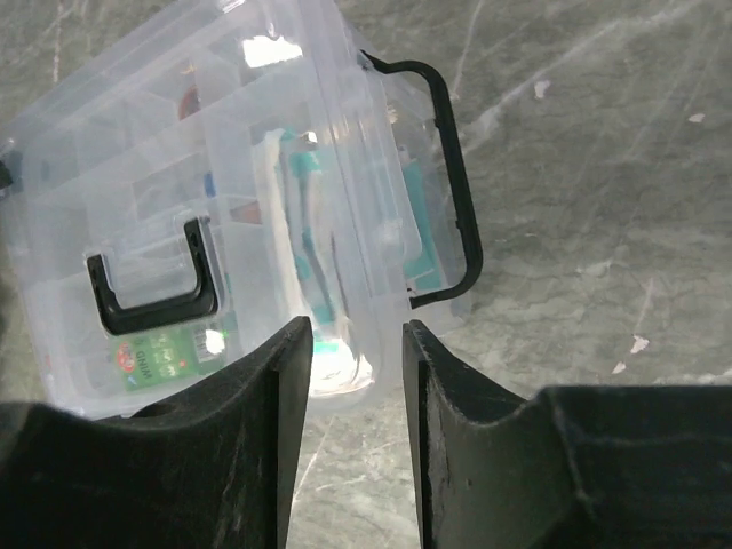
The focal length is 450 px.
the spot at (511,296) z distance from camera (cm):
25.9
Euclidean distance the spot at (159,390) to the spot at (341,286) (cm):
11.0
depth at the spot at (555,487) (cm):
3.4
3D dist the spot at (555,487) to the spot at (327,319) (cm):
12.8
the spot at (327,319) distance from lens (cm):
15.9
the spot at (121,211) distance from lens (cm):
21.1
the spot at (341,286) camera range (cm):
15.7
